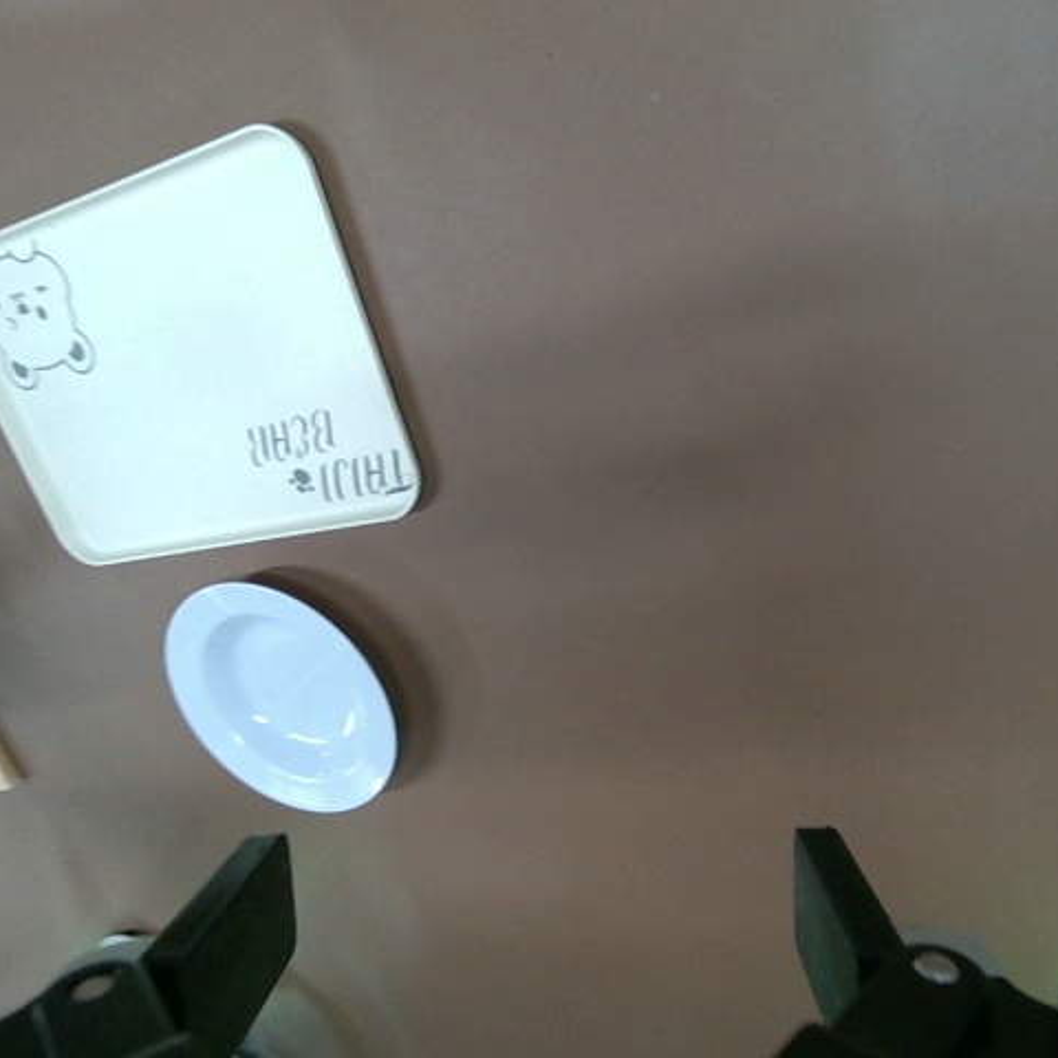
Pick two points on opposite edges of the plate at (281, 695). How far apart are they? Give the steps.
Physical size: about 22.0 cm
Opposite edges: (185, 601), (378, 795)
Size in the image = sqrt((378 - 185)^2 + (795 - 601)^2) = 274 px
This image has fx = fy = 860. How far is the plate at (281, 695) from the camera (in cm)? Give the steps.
Distance from the camera = focal length * physical size / size in the image = 860 * 22.0 / 274 = 69.1 cm
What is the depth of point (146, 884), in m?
0.942
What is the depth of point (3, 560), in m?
0.797
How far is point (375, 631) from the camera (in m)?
0.672
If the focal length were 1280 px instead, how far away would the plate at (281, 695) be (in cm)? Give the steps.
Distance from the camera = focal length * physical size / size in the image = 1280 * 22.0 / 274 = 102.8 cm
